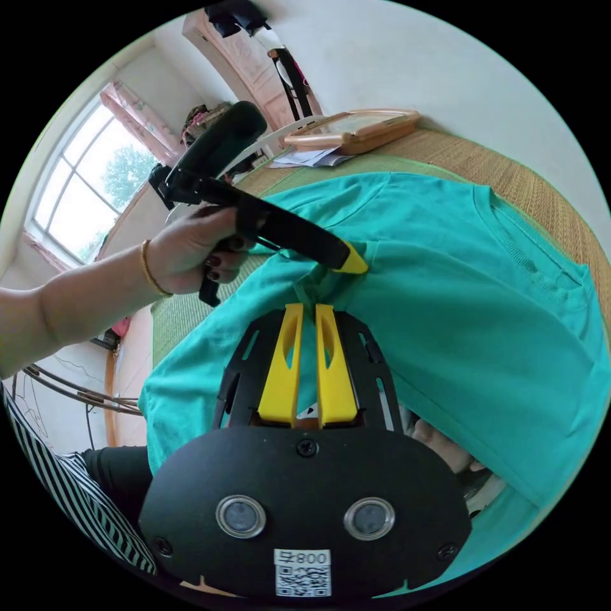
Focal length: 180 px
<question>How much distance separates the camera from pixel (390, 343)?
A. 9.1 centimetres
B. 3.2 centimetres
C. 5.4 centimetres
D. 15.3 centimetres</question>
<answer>D.</answer>
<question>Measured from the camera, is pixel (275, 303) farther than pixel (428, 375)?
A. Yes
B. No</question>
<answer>A.</answer>
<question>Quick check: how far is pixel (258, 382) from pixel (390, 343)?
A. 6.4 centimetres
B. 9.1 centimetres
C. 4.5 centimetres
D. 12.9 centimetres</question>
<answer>D.</answer>
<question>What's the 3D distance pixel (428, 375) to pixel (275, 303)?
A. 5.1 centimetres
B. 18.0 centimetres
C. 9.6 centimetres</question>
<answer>B.</answer>
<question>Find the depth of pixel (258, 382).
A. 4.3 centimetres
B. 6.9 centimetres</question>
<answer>B.</answer>
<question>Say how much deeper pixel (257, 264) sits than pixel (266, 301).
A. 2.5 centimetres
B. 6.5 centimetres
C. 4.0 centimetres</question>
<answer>B.</answer>
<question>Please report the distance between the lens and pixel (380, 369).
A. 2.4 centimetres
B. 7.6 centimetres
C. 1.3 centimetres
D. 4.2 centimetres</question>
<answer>B.</answer>
